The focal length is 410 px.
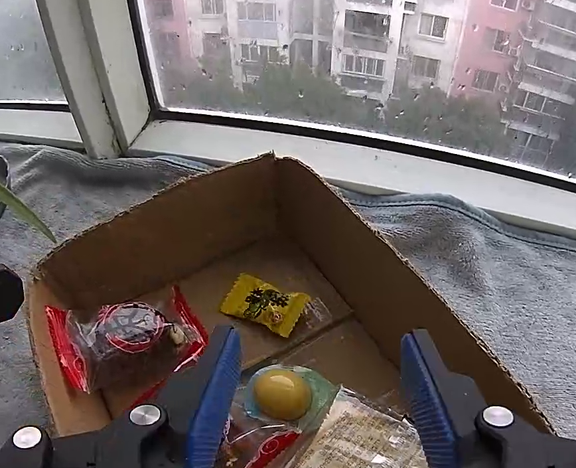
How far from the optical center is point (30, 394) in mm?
205

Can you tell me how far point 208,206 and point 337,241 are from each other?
3.08 inches

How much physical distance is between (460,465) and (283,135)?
0.946 ft

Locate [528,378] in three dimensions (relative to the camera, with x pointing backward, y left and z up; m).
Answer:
(-0.203, -0.142, -0.087)

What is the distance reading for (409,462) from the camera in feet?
0.467

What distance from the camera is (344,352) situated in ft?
0.724

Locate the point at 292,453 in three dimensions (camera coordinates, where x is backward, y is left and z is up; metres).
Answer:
(-0.164, -0.001, -0.097)

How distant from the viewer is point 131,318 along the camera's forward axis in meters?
0.199

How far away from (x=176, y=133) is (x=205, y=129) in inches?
1.01

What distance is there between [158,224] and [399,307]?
140 mm

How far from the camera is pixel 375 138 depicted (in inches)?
12.09

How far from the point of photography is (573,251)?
0.259 metres

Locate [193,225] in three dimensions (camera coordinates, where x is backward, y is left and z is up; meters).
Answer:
(-0.241, 0.057, 0.005)

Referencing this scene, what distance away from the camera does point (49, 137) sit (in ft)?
1.161

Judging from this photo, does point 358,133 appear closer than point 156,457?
No

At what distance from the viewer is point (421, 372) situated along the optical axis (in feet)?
0.312

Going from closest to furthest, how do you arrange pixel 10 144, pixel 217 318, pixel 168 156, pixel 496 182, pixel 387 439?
1. pixel 387 439
2. pixel 217 318
3. pixel 496 182
4. pixel 168 156
5. pixel 10 144

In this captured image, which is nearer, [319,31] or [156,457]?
[156,457]

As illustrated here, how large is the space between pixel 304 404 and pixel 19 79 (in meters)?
0.434

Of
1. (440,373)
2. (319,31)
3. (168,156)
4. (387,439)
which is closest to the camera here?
(440,373)

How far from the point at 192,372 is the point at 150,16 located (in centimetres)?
28.7

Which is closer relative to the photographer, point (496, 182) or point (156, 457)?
point (156, 457)

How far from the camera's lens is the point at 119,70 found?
28.9 centimetres
